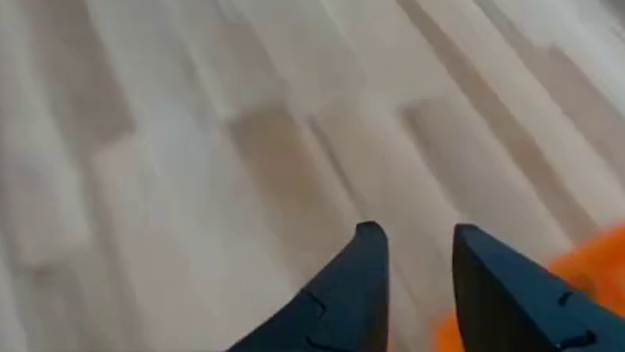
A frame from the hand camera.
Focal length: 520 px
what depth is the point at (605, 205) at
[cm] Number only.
26.4
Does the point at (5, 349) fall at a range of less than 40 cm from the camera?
yes
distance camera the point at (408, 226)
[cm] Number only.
27.4
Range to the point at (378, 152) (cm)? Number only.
29.2
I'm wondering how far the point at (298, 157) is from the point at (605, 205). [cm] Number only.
17.2
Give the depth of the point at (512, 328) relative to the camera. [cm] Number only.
7.0
